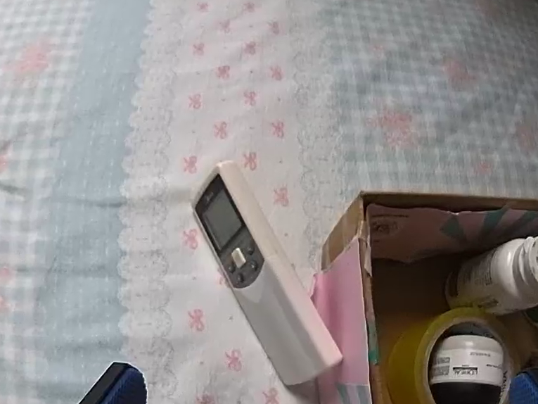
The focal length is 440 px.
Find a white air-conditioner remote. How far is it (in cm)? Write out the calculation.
Location: (283, 318)
Edges: (208, 179), (316, 376)
Size in pixels = √((316 − 208)² + (376 − 179)²) = 225 px
Real size ≈ 15.3 cm
Depth = focal length × real size / size in pixels = 440 × 15.3 / 225 = 29.9 cm
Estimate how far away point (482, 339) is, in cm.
29.1
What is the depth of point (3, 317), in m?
0.252
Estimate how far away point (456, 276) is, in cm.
31.8
